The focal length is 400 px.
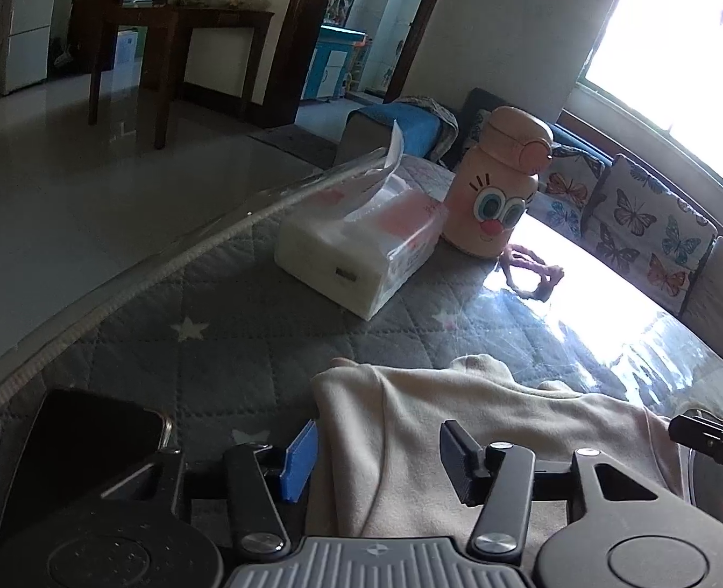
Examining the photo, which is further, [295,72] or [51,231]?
[295,72]

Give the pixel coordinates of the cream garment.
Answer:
[484,438]

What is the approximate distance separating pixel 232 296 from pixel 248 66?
248.8cm

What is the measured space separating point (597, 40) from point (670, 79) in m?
0.536

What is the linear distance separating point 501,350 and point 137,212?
1.542 metres

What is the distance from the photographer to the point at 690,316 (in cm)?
138.0

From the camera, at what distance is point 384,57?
353.6 centimetres

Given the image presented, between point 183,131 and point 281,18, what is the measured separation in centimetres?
89.1

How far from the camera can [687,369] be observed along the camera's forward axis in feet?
1.269

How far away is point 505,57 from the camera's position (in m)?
1.588

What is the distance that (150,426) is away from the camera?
0.163 meters

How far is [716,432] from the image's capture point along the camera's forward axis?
169 mm

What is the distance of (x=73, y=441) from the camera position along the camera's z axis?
14.2 centimetres

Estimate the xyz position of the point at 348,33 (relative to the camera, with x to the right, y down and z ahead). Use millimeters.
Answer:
(-131, -2137, 2777)

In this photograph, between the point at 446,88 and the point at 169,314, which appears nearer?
the point at 169,314

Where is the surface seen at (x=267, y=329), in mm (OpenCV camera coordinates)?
(-59, 22, 245)

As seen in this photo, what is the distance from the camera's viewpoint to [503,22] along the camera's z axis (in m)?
1.504

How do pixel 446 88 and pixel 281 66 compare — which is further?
pixel 281 66
